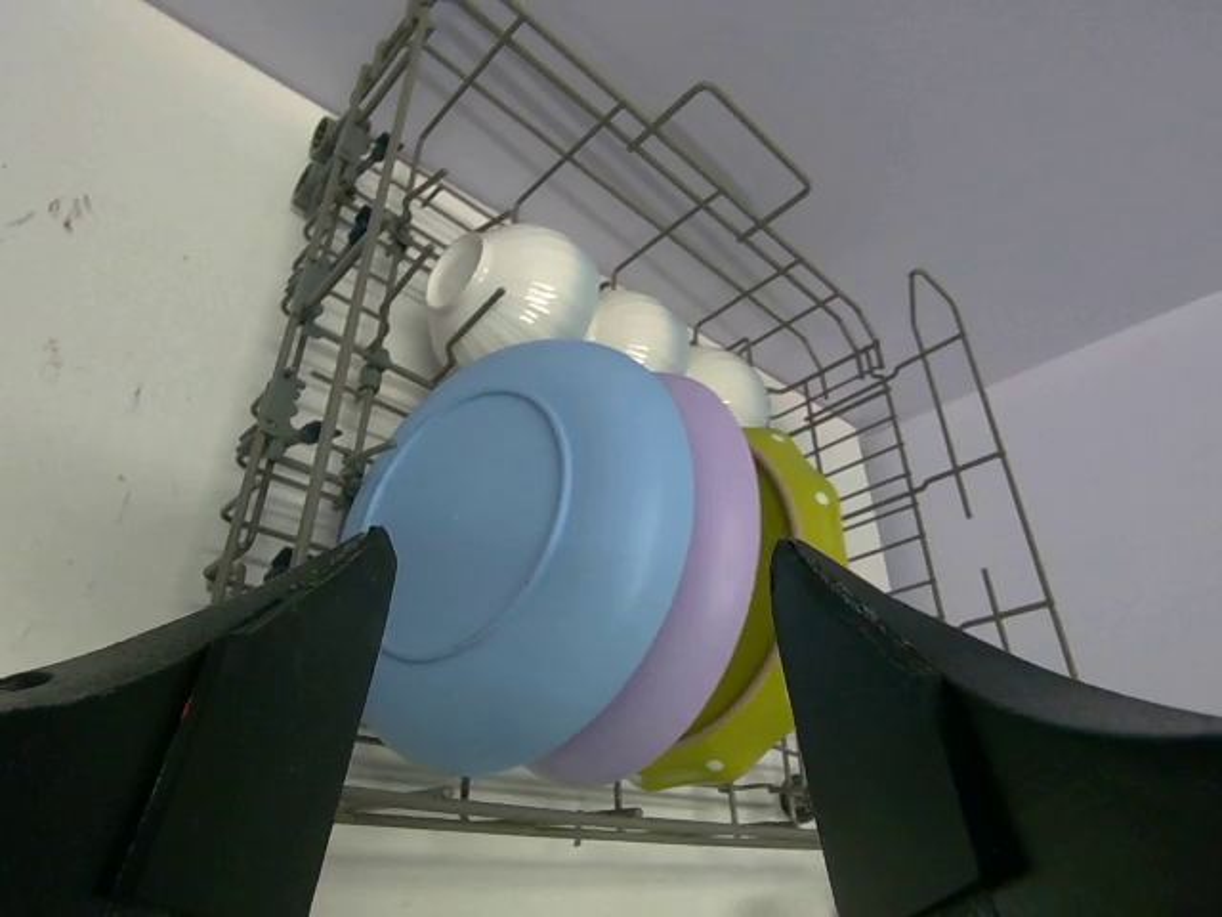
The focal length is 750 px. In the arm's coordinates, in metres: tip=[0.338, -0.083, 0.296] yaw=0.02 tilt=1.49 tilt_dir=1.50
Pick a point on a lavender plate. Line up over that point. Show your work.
Lavender plate: pixel (669, 688)
Going straight down, the gripper lands at: (148, 750)
Offset right in the image ≈ 0.115 m
Offset up in the image ≈ 0.012 m
Image right, in the arm's axes = (cos(yaw), sin(yaw)) = (cos(0.02), sin(0.02)) = (1.000, 0.020)
Image up, in the arm's axes = (-sin(yaw), cos(yaw)) = (-0.020, 1.000)
Move = offset right × image right + offset up × image up = 0.115 × (1.000, 0.020) + 0.012 × (-0.020, 1.000) = (0.115, 0.014) m
Goal = tip + move = (0.338, -0.083) + (0.115, 0.014) = (0.453, -0.069) m
Distance to move = √(0.115² + 0.014²) = 0.116 m
Lined up to begin with (within 0.02 m)? 0.116 ≥ 0.02, so no
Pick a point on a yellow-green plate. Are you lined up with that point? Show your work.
Yellow-green plate: pixel (745, 717)
Going straight down, the gripper lands at: (148, 750)
Offset right in the image ≈ 0.176 m
Offset up in the image ≈ 0.014 m
Image right, in the arm's axes = (cos(yaw), sin(yaw)) = (cos(0.02), sin(0.02)) = (1.000, 0.020)
Image up, in the arm's axes = (-sin(yaw), cos(yaw)) = (-0.020, 1.000)
Move = offset right × image right + offset up × image up = 0.176 × (1.000, 0.020) + 0.014 × (-0.020, 1.000) = (0.176, 0.018) m
Goal = tip + move = (0.338, -0.083) + (0.176, 0.018) = (0.514, -0.065) m
Distance to move = √(0.176² + 0.018²) = 0.177 m
Lined up (within 0.02 m)? 0.177 ≥ 0.02, so no
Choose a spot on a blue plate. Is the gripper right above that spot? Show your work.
Blue plate: pixel (531, 491)
Going straight down, the gripper lands at: (148, 750)
Offset right in the image ≈ 0.063 m
Offset up in the image ≈ 0.082 m
Image right, in the arm's axes = (cos(yaw), sin(yaw)) = (cos(0.02), sin(0.02)) = (1.000, 0.020)
Image up, in the arm's axes = (-sin(yaw), cos(yaw)) = (-0.020, 1.000)
Move = offset right × image right + offset up × image up = 0.063 × (1.000, 0.020) + 0.082 × (-0.020, 1.000) = (0.061, 0.083) m
Goal = tip + move = (0.338, -0.083) + (0.061, 0.083) = (0.399, 0.000) m
Distance to move = √(0.061² + 0.083²) = 0.103 m
Lined up (within 0.02 m)? 0.103 ≥ 0.02, so no
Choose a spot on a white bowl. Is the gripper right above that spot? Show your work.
White bowl: pixel (548, 277)
Going straight down, the gripper lands at: (148, 750)
Offset right in the image ≈ 0.093 m
Offset up in the image ≈ 0.251 m
Image right, in the arm's axes = (cos(yaw), sin(yaw)) = (cos(0.02), sin(0.02)) = (1.000, 0.020)
Image up, in the arm's axes = (-sin(yaw), cos(yaw)) = (-0.020, 1.000)
Move = offset right × image right + offset up × image up = 0.093 × (1.000, 0.020) + 0.251 × (-0.020, 1.000) = (0.088, 0.253) m
Goal = tip + move = (0.338, -0.083) + (0.088, 0.253) = (0.426, 0.170) m
Distance to move = √(0.088² + 0.253²) = 0.268 m
Lined up (within 0.02 m)? 0.268 ≥ 0.02, so no
